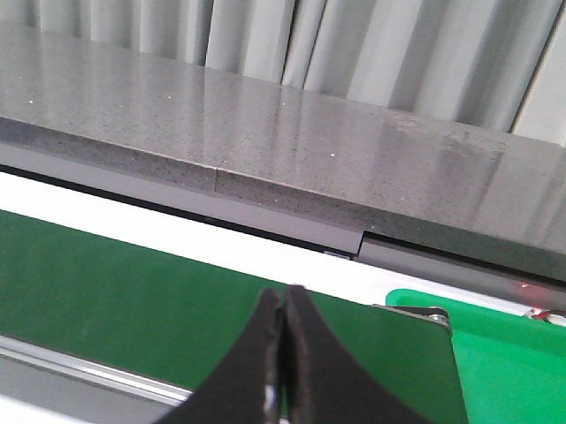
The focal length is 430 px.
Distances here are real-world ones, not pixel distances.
### Between point column 432, row 283 and point column 495, row 118, how far is it?
About 654 mm.

### Give me the depth of point column 432, row 283.
About 609 mm.

### Estimate the distance between the camera and point column 495, row 118.
About 1082 mm.

### How far is point column 333, row 291 from point column 366, row 170?
About 229 mm.

### Report the depth value at point column 446, row 65.
About 1048 mm.

### Where along the depth axis is point column 366, row 170, counting from the camera?
About 699 mm.

### Who's farther from the camera here, point column 141, row 342 or point column 185, row 231?
Point column 185, row 231.

### How much distance separates the camera from point column 333, row 291?
About 556 mm.

